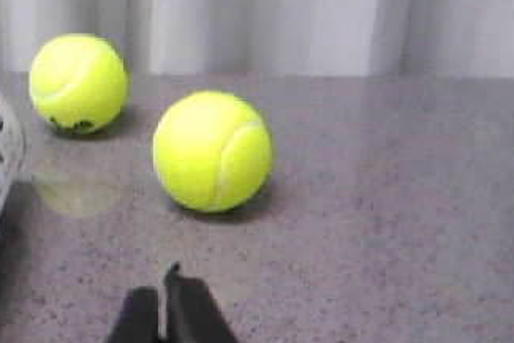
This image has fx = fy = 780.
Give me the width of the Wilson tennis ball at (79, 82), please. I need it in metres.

0.068

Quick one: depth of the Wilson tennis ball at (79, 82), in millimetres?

522

